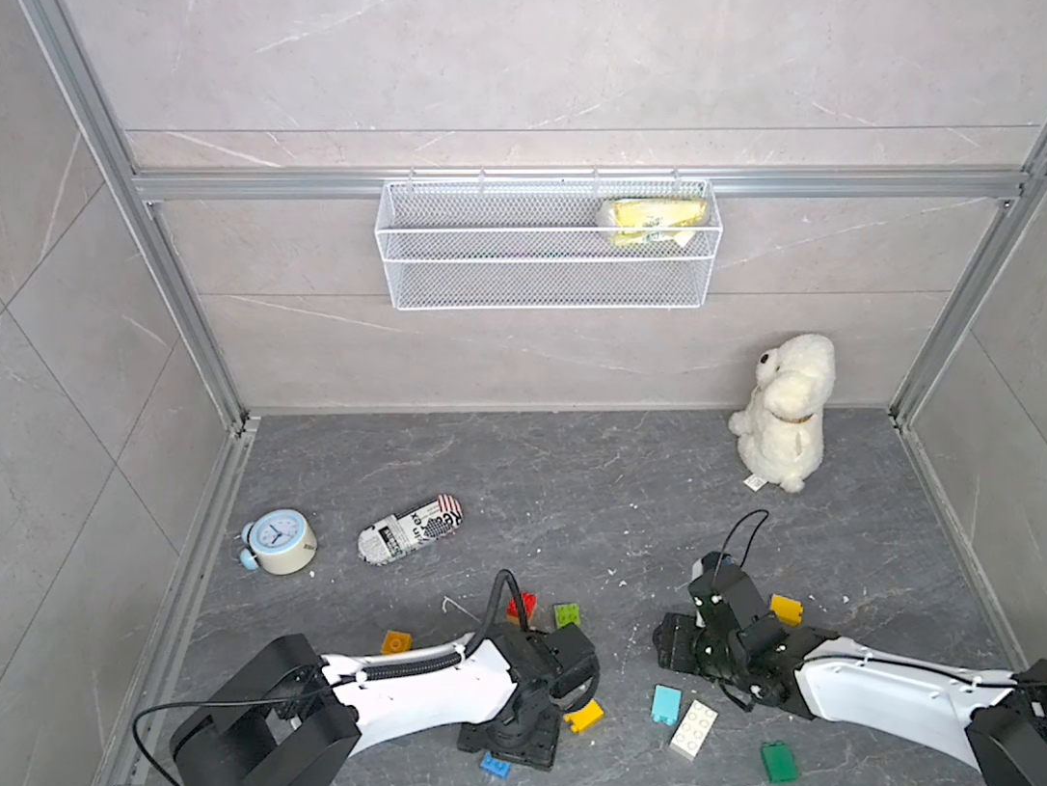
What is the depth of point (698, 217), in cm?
85.8
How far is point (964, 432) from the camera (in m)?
1.124
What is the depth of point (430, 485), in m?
1.133
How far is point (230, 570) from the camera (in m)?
1.026
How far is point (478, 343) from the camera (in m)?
1.168
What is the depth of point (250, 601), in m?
1.002
